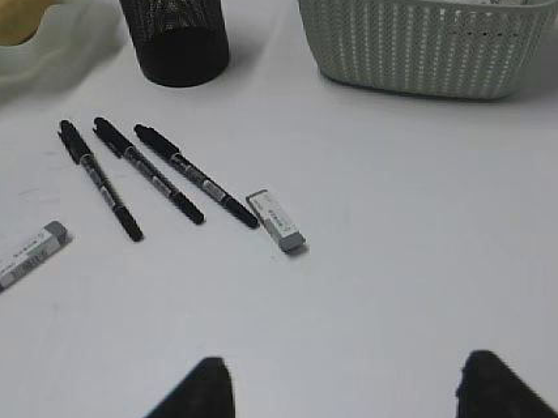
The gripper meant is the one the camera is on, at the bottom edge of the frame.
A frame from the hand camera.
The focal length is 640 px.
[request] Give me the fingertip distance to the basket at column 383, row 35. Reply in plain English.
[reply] Roughly 39.2 cm.
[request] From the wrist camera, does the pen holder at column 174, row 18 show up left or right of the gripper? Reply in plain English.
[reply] The pen holder? left.
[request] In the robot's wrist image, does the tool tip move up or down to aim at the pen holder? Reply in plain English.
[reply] Up, in the camera frame.
